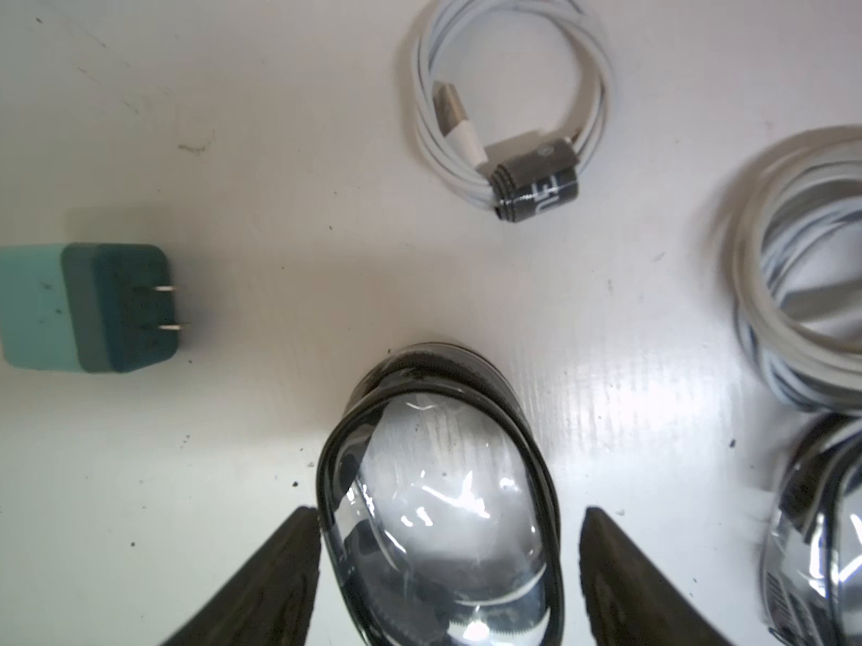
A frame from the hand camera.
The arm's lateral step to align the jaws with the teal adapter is 11.6 cm left.
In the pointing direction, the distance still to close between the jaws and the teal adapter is 4.2 cm.
